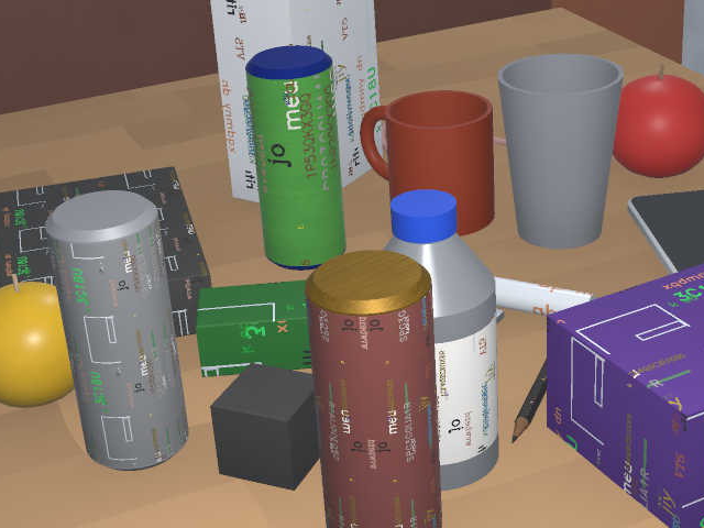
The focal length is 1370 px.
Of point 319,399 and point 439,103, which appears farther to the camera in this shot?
point 439,103

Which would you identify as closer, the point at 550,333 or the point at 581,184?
the point at 550,333

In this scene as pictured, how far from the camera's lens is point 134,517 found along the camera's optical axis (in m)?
0.650

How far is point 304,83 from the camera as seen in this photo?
31.85 inches

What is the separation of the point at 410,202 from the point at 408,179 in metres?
0.267

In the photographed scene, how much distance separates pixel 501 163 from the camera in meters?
1.000

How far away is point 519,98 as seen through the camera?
2.710 feet

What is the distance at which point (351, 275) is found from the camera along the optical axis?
56.7 cm

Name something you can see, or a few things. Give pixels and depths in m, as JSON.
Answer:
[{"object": "can", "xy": [297, 155], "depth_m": 0.828}, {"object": "mug", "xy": [438, 150], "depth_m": 0.868}, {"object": "box", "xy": [252, 328], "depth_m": 0.747}]

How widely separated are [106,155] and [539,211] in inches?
14.74

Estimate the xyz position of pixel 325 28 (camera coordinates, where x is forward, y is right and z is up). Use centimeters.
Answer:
(91.7, -1.8, 15.8)

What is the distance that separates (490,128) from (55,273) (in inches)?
13.56

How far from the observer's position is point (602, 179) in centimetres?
85.6

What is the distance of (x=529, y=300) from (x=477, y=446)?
0.161m

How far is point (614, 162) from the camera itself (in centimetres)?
98.9

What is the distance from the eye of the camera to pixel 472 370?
62.9cm

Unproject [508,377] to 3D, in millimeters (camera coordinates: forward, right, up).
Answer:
(739, 85, -62)
